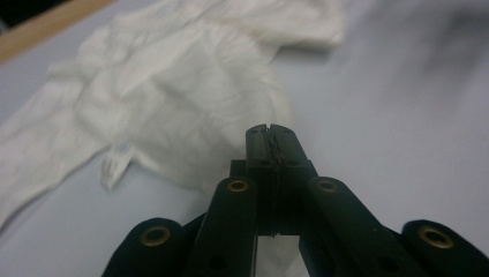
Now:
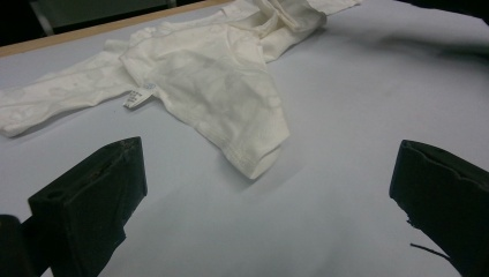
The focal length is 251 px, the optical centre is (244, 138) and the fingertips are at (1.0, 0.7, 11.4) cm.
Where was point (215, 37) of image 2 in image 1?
[190, 44]
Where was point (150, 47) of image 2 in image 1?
[110, 84]
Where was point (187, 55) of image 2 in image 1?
[159, 91]
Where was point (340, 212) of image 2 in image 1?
out of view
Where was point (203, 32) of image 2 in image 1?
[174, 43]
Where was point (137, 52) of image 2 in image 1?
[95, 96]
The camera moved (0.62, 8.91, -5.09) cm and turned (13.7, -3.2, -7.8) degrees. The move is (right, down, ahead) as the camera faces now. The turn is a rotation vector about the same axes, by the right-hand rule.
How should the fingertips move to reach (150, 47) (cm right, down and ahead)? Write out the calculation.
In image 1: (110, 84)
Lens distortion: small
Without the rotation = (110, 84) rotated by (-13.7, 3.2, 7.8) degrees = (135, 130)
Disparity in y = 130 - 47 = 83 px
Pixels from centre = 130 - 138 = -8 px
Depth = (focal length × move down - pixels from centre × move ahead) / disparity = (251 × 8.91 - (-8) × (-5.09)) / 83 = (2236.41 - 40.72) / 83 = 2195.69 / 83 = 26.5 cm
Right of the camera = (x - centre x) × depth / focal length = (150 - 244) × 26.5 / 251 = -9.9 cm
Down from the camera = (y - centre y) × depth / focal length = (47 - 138) × 26.5 / 251 = -9.6 cm
Offset = (right, down, depth) - fingertips = (-9.9, -9.6, 26.5) - (1.0, 0.7, 11.4) = (-10.9, -10.3, 15.1) cm
Between the fingers? no
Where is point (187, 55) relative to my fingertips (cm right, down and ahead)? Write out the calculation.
In image 1: (159, 91)
Lens distortion: small
Without the rotation = (159, 91) rotated by (-13.7, 3.2, 7.8) degrees = (179, 142)
Disparity in y = 142 - 55 = 87 px
Pixels from centre = 142 - 138 = 4 px
Depth = (focal length × move down - pixels from centre × move ahead) / disparity = (251 × 8.91 - 4 × (-5.09)) / 87 = (2236.41 - (-20.36)) / 87 = 2256.77 / 87 = 25.9 cm
Right of the camera = (x - centre x) × depth / focal length = (187 - 244) × 25.9 / 251 = -5.9 cm
Down from the camera = (y - centre y) × depth / focal length = (55 - 138) × 25.9 / 251 = -8.6 cm
Offset = (right, down, depth) - fingertips = (-5.9, -8.6, 25.9) - (1.0, 0.7, 11.4) = (-6.9, -9.3, 14.5) cm
Between the fingers? no
